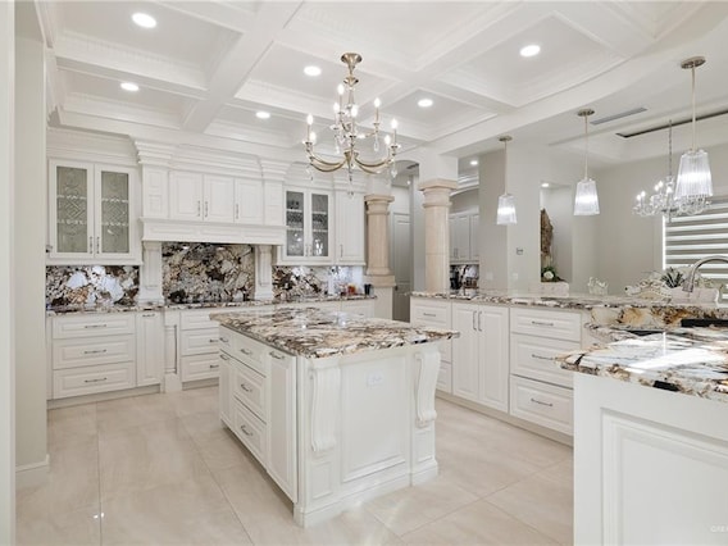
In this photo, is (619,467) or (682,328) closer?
(619,467)

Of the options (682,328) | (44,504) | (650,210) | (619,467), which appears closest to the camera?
(619,467)

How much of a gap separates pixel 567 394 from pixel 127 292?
14.5 ft

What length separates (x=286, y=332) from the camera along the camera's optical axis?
2333mm

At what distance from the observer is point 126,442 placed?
3136 mm

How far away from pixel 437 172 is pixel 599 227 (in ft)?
9.55

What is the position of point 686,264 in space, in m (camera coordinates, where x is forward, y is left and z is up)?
(5.38, -4.05, 0.11)

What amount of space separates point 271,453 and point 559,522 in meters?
1.49

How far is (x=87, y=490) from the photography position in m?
2.46

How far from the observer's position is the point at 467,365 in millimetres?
3792

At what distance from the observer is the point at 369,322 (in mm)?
2725

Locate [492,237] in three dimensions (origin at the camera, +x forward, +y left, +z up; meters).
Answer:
(5.17, -1.54, 0.42)

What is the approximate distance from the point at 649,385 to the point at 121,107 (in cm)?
474

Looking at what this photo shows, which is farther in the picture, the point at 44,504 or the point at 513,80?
the point at 513,80

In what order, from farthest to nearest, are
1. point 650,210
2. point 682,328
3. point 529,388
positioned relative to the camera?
point 650,210 > point 529,388 > point 682,328

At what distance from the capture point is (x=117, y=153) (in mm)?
4520

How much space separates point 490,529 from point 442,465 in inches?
26.0

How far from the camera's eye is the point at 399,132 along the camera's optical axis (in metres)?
4.64

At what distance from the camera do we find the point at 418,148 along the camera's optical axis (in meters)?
5.12

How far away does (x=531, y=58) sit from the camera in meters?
3.27

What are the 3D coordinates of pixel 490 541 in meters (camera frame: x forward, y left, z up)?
(1.93, -0.56, -1.20)

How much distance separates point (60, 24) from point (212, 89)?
100cm

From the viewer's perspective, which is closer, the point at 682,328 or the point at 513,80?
the point at 682,328
